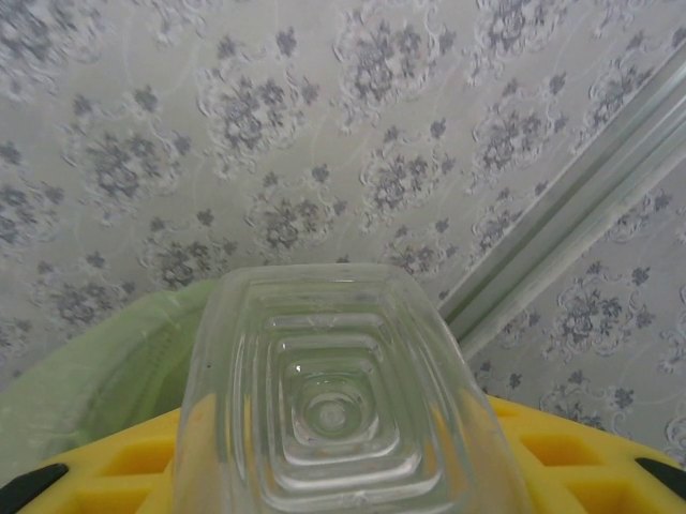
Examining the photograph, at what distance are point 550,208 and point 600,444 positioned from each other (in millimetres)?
311

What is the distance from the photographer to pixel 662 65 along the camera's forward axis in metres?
0.293

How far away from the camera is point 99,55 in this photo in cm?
22.0

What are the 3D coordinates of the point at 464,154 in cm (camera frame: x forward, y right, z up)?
(30.6, 8.8, 7.5)

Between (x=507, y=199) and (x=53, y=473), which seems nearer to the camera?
(x=53, y=473)

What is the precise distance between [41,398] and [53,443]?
0.018 metres

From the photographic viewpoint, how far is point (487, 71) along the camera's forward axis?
0.884 feet

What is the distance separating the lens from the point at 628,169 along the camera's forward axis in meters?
0.310

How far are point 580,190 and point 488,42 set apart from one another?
143 millimetres

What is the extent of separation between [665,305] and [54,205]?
0.409m

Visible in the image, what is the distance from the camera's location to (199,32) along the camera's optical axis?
0.223 m

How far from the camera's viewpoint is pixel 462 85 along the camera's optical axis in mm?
272

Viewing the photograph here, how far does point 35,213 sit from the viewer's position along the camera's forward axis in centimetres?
26.8

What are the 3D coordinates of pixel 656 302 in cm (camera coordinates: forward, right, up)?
(28.4, 21.4, -3.1)

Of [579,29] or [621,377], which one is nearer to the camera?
[579,29]

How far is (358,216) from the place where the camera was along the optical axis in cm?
32.3

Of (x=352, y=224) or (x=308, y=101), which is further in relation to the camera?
(x=352, y=224)
